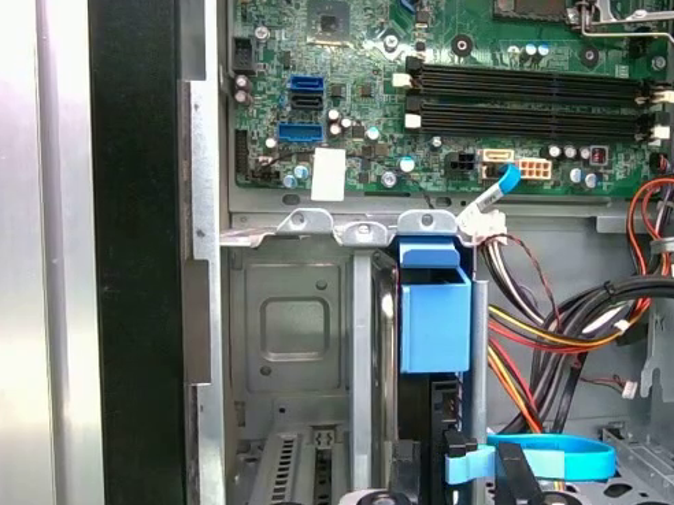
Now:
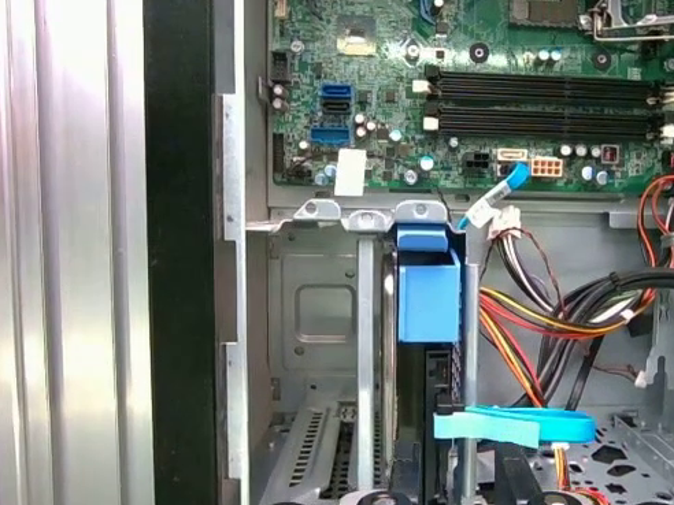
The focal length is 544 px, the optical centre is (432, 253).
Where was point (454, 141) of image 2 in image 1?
[436, 140]
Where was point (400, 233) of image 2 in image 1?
[404, 247]
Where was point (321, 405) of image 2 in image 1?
[291, 431]
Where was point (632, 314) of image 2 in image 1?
[627, 324]
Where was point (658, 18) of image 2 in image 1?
[648, 14]
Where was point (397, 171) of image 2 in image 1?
[375, 173]
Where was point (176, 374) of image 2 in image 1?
[134, 426]
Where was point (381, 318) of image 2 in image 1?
[378, 342]
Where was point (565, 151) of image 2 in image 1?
[553, 152]
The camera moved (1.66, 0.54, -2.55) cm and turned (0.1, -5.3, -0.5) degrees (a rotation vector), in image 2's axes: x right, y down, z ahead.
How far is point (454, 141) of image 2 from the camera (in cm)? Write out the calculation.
In image 1: (436, 140)
Lens distortion: small
With the camera's turn undone = (436, 140) rotated by (-0.1, 5.3, 0.5) degrees = (487, 141)
Disparity in x = 487 - 454 = 33 px
Pixels from centre = 487 - 432 = 55 px
Depth = (focal length * move right - pixels from centre * move ahead) / disparity = (544 * 1.66 - 55 * (-2.55)) / 33 = (903.04 - (-140.25)) / 33 = 1043.29 / 33 = 31.6 cm
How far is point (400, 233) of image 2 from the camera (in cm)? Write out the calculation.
In image 1: (404, 247)
Lens distortion: small
With the camera's turn undone = (404, 247) rotated by (-0.1, 5.3, 0.5) degrees = (454, 248)
Disparity in x = 454 - 400 = 54 px
Pixels from centre = 454 - 432 = 22 px
Depth = (focal length * move right - pixels from centre * move ahead) / disparity = (544 * 1.66 - 22 * (-2.55)) / 54 = (903.04 - (-56.1)) / 54 = 959.14 / 54 = 17.8 cm
